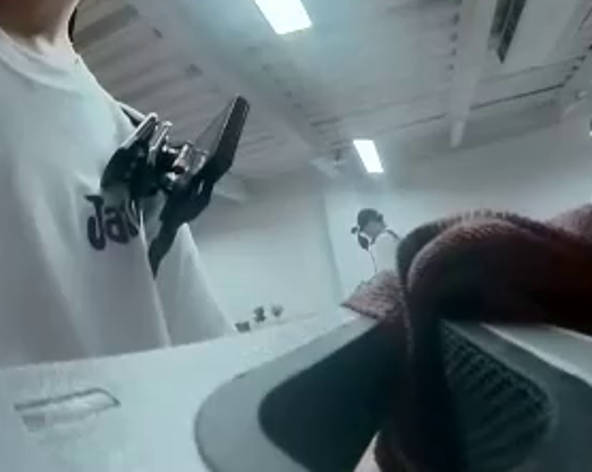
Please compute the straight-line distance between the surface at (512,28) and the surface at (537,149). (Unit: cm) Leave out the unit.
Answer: 278.3
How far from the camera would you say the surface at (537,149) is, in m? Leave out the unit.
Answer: 3.756
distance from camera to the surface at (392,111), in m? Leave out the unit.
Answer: 3.746
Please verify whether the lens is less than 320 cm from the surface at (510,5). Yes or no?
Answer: yes
